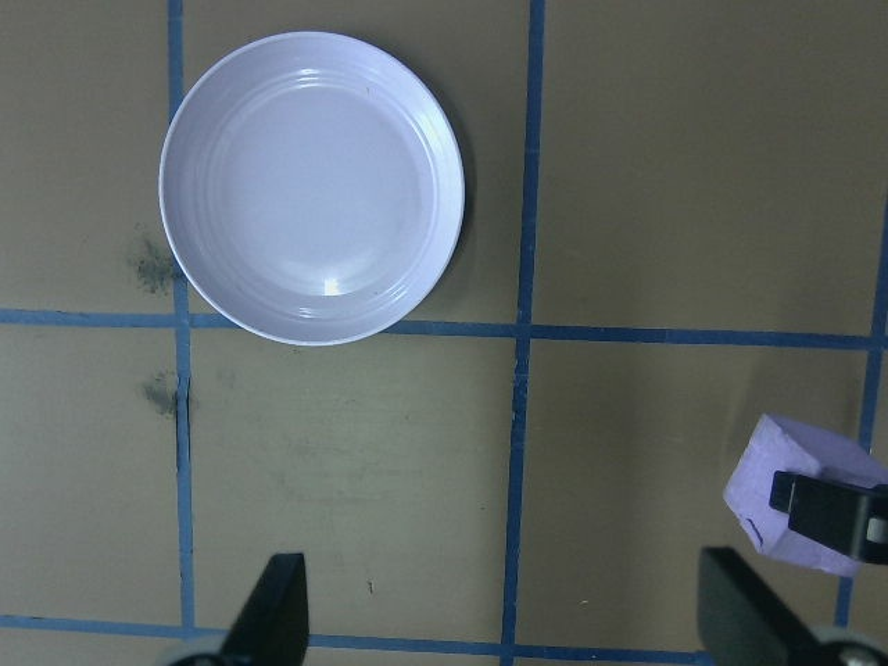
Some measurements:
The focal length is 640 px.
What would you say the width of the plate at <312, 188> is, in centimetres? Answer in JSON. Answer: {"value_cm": 19.8}
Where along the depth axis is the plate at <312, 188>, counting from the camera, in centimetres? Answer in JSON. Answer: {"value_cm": 43.3}
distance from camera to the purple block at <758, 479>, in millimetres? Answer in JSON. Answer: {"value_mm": 379}
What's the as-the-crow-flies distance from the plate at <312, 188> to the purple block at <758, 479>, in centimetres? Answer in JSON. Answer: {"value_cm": 33.5}
